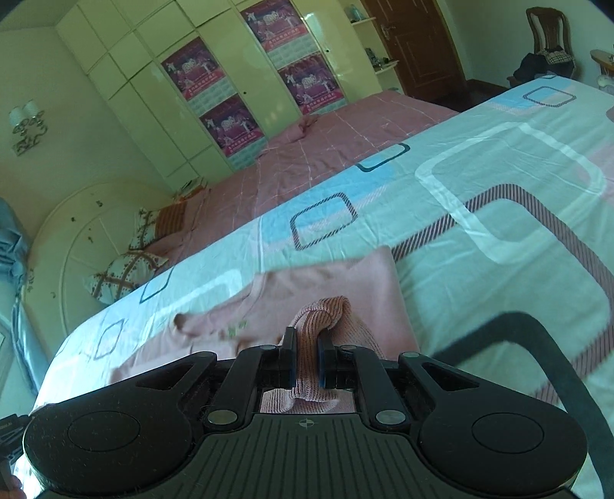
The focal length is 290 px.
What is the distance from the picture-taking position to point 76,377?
0.520 metres

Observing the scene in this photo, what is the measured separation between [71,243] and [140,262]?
0.449 meters

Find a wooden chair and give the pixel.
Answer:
(547, 42)

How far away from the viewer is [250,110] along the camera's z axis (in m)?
2.130

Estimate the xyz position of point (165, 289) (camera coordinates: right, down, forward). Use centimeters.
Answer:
(-31.0, 5.5, 57.6)

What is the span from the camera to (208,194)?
196.0cm

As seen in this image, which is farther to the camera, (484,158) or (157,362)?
(157,362)

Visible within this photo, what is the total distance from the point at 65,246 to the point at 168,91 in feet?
5.166

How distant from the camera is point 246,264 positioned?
48.2cm

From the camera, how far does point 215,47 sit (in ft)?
5.638

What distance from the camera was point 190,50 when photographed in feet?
5.561

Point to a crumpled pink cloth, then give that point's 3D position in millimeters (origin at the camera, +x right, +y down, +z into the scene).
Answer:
(302, 128), at (-22, -851, 1642)

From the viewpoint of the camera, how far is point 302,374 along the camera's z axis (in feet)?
0.399

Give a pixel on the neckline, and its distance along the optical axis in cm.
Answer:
(215,318), 41.1 cm

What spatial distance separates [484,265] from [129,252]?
164.1 centimetres

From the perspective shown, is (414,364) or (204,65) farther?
(204,65)

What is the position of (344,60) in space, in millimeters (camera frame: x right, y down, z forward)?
(318, -1712, 1940)

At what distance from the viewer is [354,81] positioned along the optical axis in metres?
2.065

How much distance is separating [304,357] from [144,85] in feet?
8.730

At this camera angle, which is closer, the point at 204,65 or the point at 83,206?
the point at 83,206
